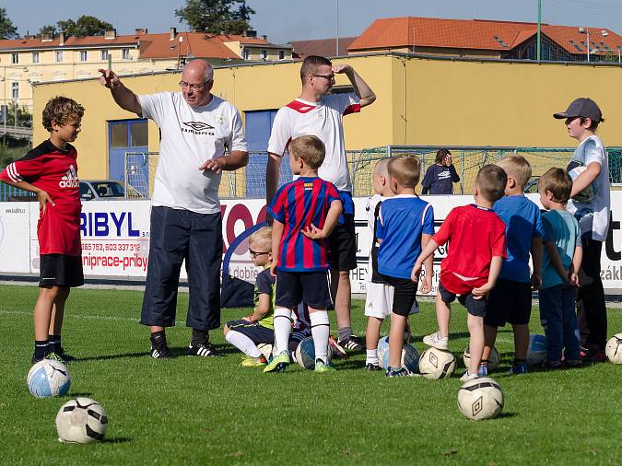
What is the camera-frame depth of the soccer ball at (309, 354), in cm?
1706.1
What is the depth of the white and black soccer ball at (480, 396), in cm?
1250.8
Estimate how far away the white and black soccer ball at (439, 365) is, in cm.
1607.6
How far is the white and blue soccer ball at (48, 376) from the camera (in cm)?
1440.2
